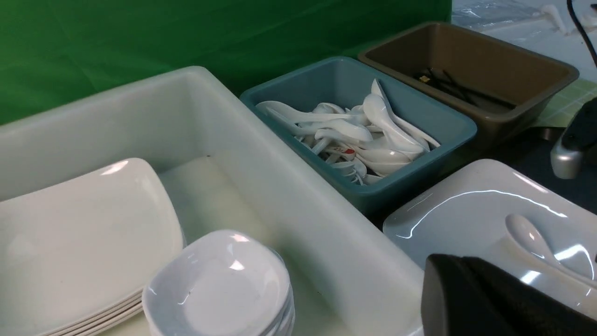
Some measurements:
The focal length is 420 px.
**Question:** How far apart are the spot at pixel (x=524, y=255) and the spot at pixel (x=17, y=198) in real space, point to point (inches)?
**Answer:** 25.8 inches

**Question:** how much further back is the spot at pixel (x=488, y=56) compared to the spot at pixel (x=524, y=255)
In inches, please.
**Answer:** 11.1 inches

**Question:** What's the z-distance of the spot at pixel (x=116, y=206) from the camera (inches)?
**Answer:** 22.8 inches

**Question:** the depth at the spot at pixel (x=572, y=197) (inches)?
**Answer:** 22.6 inches

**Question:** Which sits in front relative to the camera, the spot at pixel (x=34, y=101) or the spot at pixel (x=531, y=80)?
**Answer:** the spot at pixel (x=34, y=101)

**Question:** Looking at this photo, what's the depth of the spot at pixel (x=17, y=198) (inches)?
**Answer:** 22.4 inches

